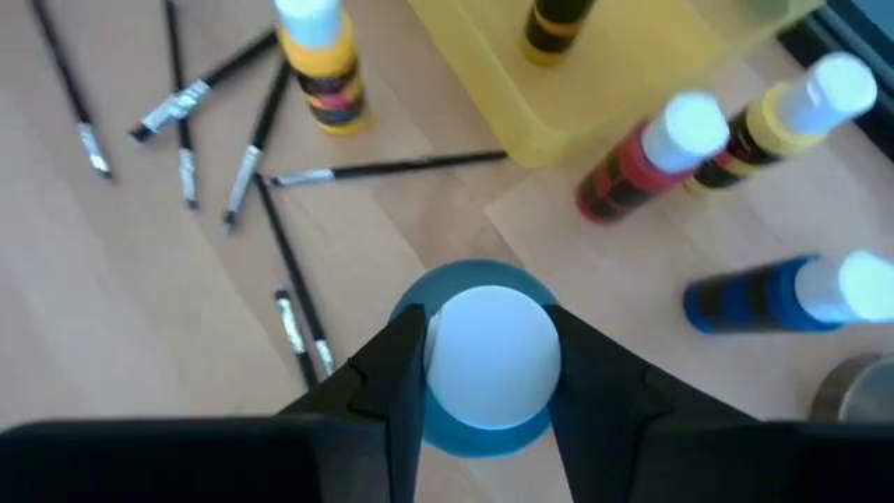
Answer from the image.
From the camera's point of view, does the red paint bottle near (668, 144) need to move closer or farther to get to the translucent yellow tray near (560, 109)?
Options: closer | farther
farther
Does the red paint bottle near (668, 144) span more than 70 millimeters in width?
Options: No | Yes
No
Camera stays still; the red paint bottle near (668, 144) moves. Right or left to be horizontally centred?
Options: left | right
left
